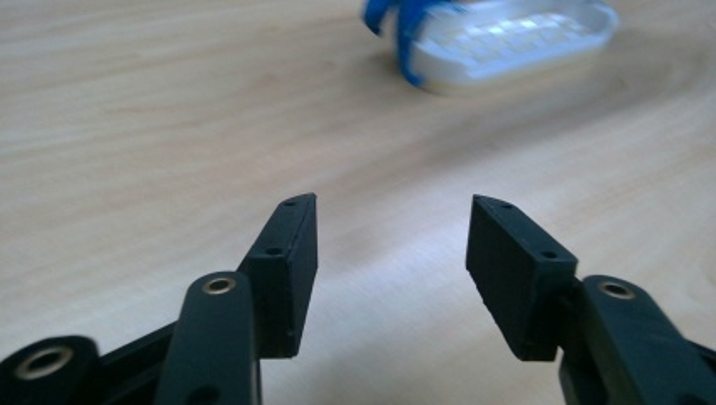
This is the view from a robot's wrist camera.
| direct distance pixel (676, 378)–the basket at pixel (514, 43) | 10.4 inches |
| depth reading for the basket at pixel (514, 43) | 10.3 inches |
| pixel (477, 309)-to-pixel (507, 159) depth gap | 2.1 inches |
